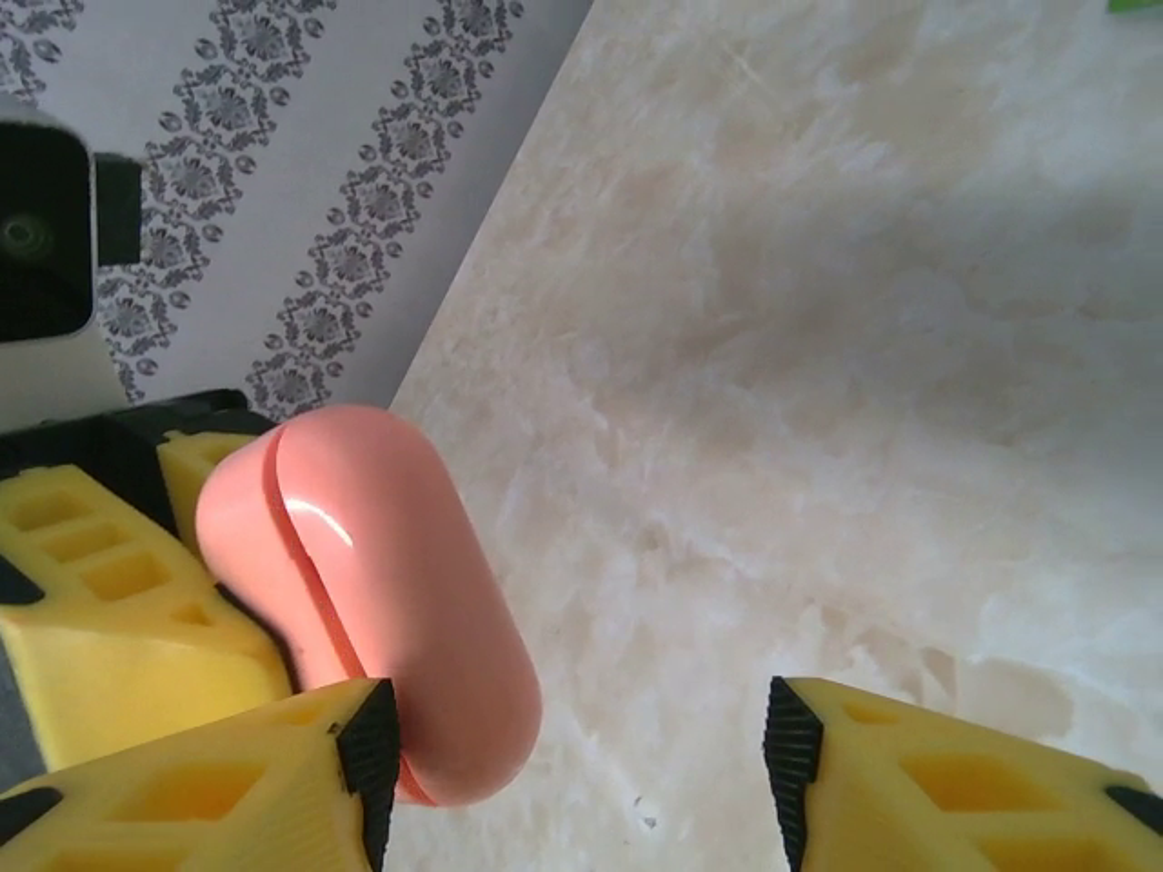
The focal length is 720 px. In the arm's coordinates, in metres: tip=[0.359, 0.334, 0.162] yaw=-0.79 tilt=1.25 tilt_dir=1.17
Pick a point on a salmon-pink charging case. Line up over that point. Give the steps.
Salmon-pink charging case: at (333, 522)
Where the gripper would land: (1035, 819)
Gap right in the picture ≈ -0.006 m
Gap up in the picture ≈ 0.018 m
Picture right, in the arm's axes = (cos(yaw), sin(yaw)) = (cos(-0.79), sin(-0.79)) = (0.704, -0.710)
Picture up, in the arm's axes = (-sin(yaw), cos(yaw)) = (0.710, 0.704)
Move = gap right × picture right + gap up × picture up = -0.006 × (0.704, -0.710) + 0.018 × (0.710, 0.704) = (0.009, 0.017) m
New position = tip + move = (0.359, 0.334) + (0.009, 0.017) = (0.368, 0.351) m
Length of the move = √(0.009² + 0.017²) = 0.019 m
Lined up to begin with (within 0.02 m)? 0.019 < 0.02, so yes
